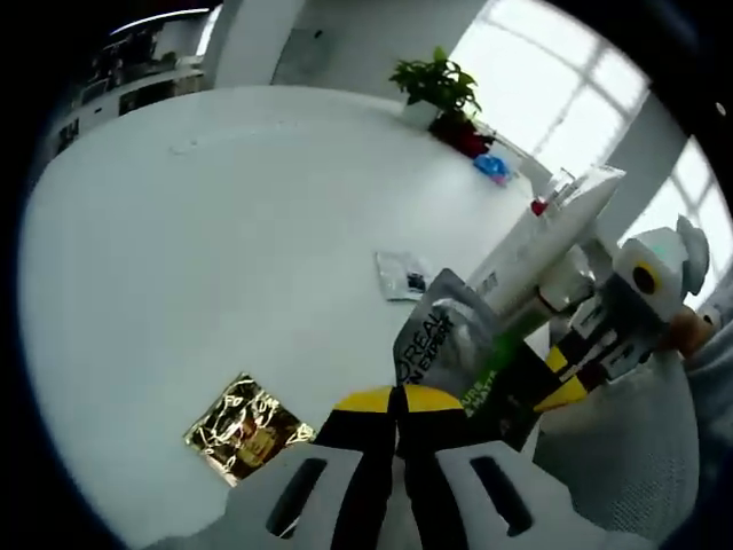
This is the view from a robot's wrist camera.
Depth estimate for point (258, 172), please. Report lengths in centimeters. Approximately 25.2 cm.
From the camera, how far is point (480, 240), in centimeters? 36.0 cm from the camera.
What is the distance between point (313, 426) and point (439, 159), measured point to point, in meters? Approximately 0.654 m.
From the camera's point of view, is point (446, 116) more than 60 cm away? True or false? true
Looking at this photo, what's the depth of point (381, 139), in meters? 0.520 m, roughly.
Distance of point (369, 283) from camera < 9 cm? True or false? false
